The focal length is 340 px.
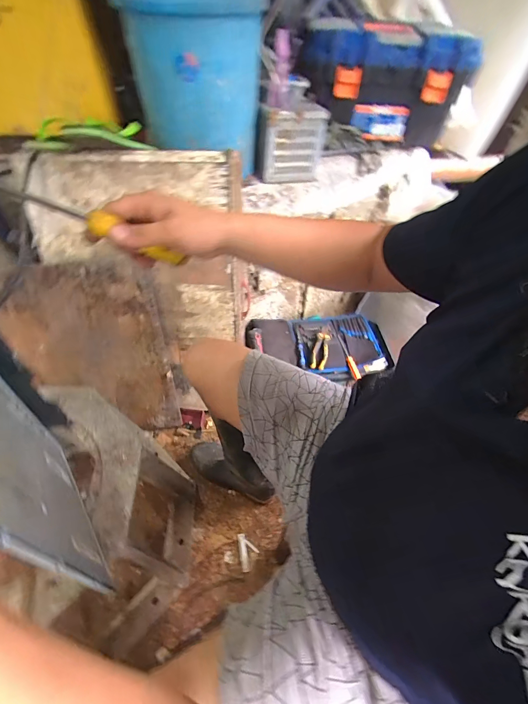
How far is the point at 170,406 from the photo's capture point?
978 mm

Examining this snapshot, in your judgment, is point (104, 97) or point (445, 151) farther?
point (445, 151)

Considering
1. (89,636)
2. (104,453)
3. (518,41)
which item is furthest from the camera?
(518,41)

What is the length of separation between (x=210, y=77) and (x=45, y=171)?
388 millimetres

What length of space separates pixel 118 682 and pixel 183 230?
0.328 meters

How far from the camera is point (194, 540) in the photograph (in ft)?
2.680

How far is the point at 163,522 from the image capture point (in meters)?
0.838

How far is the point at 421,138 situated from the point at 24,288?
1.147m

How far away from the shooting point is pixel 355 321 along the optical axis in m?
1.160

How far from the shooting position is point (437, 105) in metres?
0.937

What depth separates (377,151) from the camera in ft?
3.309

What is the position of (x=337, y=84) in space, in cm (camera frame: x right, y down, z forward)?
(19.3, -70.3, 89.0)

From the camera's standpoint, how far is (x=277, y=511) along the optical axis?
878mm

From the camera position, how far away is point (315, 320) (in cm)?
114.7

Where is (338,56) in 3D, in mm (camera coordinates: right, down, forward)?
(191, -761, 873)

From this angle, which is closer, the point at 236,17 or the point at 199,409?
the point at 236,17

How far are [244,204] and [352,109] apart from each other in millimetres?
446

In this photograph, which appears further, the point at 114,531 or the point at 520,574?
the point at 114,531

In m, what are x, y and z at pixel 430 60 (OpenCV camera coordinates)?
(0.429, -0.755, 0.877)

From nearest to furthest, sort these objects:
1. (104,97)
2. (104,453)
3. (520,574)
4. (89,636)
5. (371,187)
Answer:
(520,574) → (104,453) → (89,636) → (104,97) → (371,187)

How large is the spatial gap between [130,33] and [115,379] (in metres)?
0.751

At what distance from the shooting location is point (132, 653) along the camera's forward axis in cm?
67.4

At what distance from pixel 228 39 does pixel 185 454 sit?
938 mm
